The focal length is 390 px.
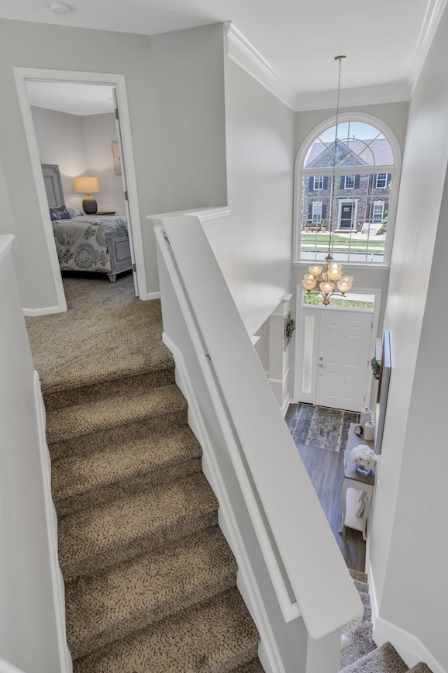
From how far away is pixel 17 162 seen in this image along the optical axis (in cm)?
313

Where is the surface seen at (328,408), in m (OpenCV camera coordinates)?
(1.83, 1.27, 6.98)

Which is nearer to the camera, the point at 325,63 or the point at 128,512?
the point at 128,512

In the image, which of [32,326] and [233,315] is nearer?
[233,315]

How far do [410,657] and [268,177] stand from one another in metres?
4.55

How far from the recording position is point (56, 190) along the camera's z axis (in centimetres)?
675

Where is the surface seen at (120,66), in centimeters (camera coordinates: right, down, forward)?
(-86, -226, 322)

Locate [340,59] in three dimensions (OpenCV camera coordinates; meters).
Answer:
(1.19, -2.82, 3.92)

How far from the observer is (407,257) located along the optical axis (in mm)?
3294

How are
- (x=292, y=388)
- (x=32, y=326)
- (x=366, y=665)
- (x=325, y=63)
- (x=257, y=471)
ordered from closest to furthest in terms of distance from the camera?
(x=257, y=471) < (x=366, y=665) < (x=32, y=326) < (x=325, y=63) < (x=292, y=388)

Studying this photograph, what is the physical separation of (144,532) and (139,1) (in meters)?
3.25

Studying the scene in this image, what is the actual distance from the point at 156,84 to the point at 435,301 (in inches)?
115

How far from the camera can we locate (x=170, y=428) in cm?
234

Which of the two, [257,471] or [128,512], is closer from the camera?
[257,471]

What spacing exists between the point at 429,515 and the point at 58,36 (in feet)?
13.7

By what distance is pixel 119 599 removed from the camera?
5.72 ft

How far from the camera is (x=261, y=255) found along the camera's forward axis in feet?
15.1

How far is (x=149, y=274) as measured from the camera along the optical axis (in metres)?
3.85

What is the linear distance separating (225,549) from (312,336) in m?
5.28

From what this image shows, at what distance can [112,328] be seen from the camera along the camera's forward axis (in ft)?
10.3

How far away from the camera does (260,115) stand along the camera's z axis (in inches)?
164

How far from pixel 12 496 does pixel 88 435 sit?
3.00ft

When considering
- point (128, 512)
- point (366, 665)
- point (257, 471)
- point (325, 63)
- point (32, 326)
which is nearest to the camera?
point (257, 471)
